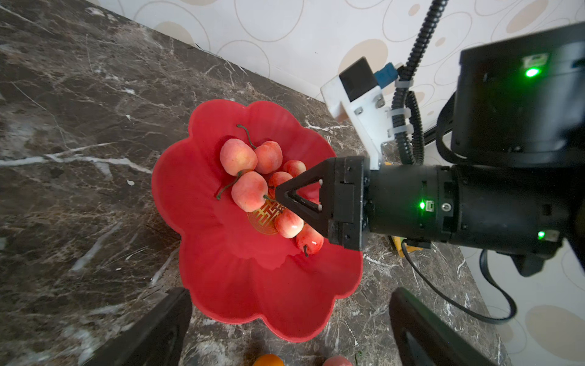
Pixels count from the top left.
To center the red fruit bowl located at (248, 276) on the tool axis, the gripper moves 4 centimetres left and 9 centimetres down.
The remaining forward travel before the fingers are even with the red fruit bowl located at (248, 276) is 8 centimetres.
